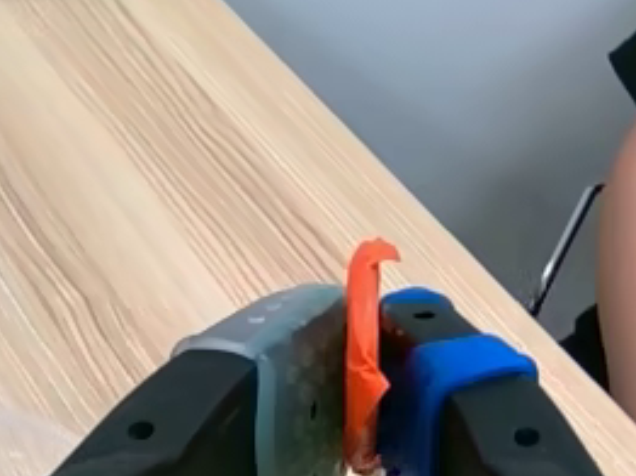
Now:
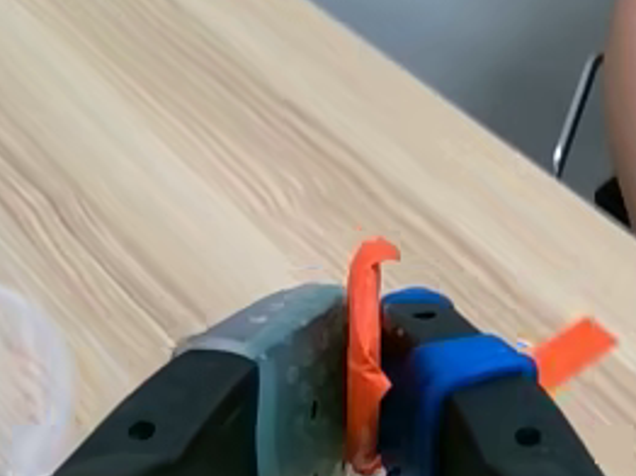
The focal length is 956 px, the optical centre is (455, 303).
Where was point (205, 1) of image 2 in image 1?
[244, 111]
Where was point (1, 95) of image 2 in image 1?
[49, 188]
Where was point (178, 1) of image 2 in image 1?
[220, 108]
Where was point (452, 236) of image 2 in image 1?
hidden
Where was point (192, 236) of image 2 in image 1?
hidden
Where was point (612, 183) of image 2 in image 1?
[594, 313]
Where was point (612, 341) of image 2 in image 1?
out of view
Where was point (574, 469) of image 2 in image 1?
on the gripper
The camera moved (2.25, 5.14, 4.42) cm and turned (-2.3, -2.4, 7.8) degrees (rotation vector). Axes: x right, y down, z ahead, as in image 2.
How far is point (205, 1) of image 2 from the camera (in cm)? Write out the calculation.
Match in image 1: (244, 111)
Lens distortion: small
With the camera's turn undone = (244, 111) rotated by (2.3, 2.4, -7.8) degrees = (257, 101)
Disparity in y = 101 - 1 = 100 px
Pixels from centre = 101 - 303 = -202 px
Depth = (focal length · move down - pixels from centre · move ahead) / disparity = (956 · 5.14 - (-202) · 4.42) / 100 = (4913.84 - (-892.84)) / 100 = 5806.68 / 100 = 58.1 cm
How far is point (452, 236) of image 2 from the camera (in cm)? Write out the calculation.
Match in image 1: hidden, so can't triangulate
Depth ≈ 46.0 cm
